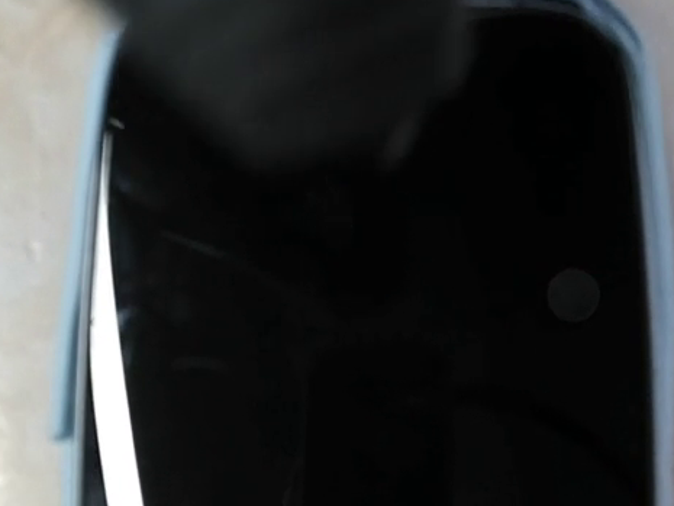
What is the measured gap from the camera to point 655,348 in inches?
4.80

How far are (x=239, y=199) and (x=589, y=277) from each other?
2.40 inches

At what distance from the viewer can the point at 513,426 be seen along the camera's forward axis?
4.63 inches

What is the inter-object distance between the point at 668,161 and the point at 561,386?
0.155 ft

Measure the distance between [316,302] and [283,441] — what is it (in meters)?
0.023

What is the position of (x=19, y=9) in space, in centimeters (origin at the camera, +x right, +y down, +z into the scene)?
(-5.9, -4.6, 12.9)

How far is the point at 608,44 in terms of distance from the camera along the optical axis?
0.133 metres

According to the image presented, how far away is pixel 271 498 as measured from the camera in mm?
113

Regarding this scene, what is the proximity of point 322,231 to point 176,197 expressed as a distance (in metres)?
0.025

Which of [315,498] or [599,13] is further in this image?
[599,13]

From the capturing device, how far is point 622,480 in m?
0.117

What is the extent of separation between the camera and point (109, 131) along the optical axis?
0.408 feet

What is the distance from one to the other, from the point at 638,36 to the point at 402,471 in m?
0.093

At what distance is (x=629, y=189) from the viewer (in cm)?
12.7

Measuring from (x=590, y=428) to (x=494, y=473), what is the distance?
0.72 inches

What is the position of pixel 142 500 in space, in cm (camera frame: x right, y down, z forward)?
(-3.1, 3.9, 11.2)

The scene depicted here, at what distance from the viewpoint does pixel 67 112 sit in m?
0.125

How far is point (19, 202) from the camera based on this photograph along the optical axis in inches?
4.76

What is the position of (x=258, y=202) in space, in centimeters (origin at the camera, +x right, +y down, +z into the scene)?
(-1.3, -0.8, 12.1)
